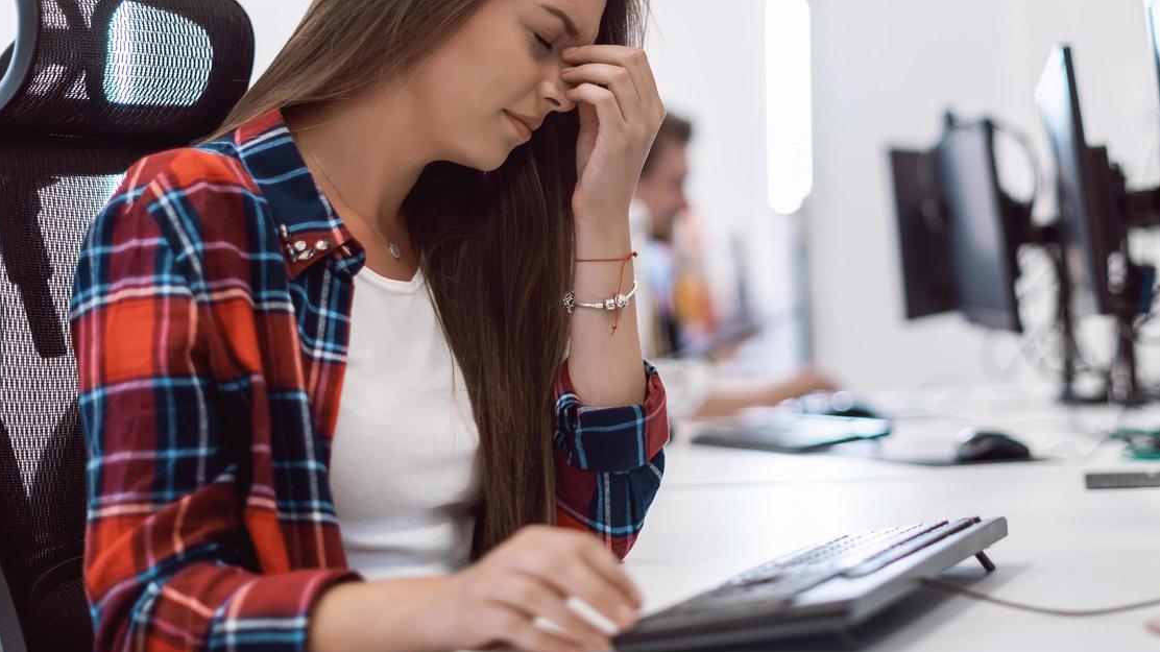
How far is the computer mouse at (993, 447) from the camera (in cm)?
144.8
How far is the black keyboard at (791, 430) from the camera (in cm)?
171.7
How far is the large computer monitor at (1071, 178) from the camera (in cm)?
147.2
